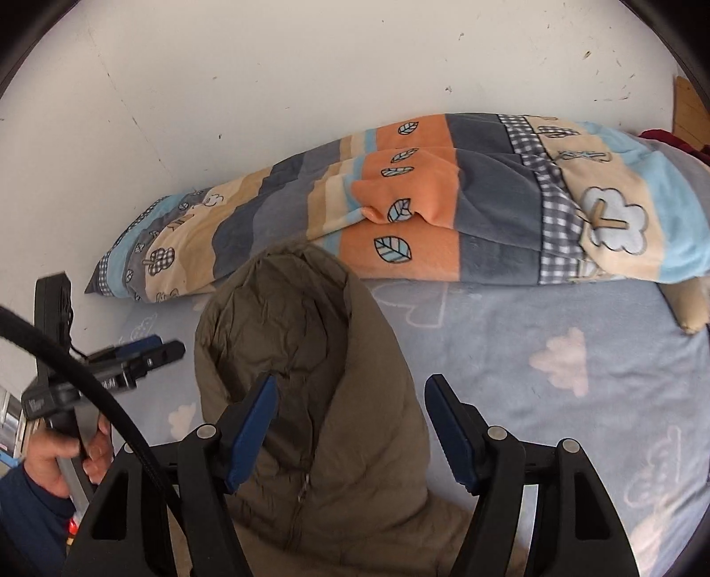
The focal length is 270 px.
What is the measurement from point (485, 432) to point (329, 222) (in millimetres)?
377

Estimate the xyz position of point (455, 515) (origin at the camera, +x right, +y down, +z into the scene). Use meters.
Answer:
(0.099, 0.197, 0.184)

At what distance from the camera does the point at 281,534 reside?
207 mm

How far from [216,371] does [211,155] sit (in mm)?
875

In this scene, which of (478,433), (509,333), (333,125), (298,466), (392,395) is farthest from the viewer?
(333,125)

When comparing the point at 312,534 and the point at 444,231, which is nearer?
the point at 312,534

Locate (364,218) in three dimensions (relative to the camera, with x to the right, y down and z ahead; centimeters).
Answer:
(2.1, -12.8, 39.0)

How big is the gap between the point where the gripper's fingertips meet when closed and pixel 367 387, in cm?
6.7

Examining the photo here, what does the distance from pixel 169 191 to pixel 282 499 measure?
1.177 m

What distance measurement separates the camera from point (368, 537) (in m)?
0.190

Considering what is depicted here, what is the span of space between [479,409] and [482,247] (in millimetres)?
204

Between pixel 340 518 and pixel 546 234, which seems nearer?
pixel 340 518

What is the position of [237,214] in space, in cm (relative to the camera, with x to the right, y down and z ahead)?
(-23.0, -18.3, 50.2)

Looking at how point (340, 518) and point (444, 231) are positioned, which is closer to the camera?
point (340, 518)

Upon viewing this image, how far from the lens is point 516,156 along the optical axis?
33.9 cm

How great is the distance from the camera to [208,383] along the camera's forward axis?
10.13 inches

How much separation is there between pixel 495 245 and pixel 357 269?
19.9 cm

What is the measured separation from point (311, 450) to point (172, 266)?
52.7cm

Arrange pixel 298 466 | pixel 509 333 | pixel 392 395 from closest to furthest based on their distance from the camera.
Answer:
1. pixel 392 395
2. pixel 298 466
3. pixel 509 333

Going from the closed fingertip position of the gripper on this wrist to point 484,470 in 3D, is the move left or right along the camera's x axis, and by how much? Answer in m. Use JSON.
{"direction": "right", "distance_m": 0.039}

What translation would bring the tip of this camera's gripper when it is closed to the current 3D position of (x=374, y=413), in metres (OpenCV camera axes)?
(0.017, 0.044, 0.060)

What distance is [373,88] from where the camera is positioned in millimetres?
539

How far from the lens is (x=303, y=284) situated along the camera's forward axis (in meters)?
0.262

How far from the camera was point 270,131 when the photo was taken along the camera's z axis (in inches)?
27.18

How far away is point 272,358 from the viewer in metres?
0.310

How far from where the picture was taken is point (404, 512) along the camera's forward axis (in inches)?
7.86

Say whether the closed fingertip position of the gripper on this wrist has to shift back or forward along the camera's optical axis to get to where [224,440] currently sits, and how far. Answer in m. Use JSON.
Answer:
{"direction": "back", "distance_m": 0.055}
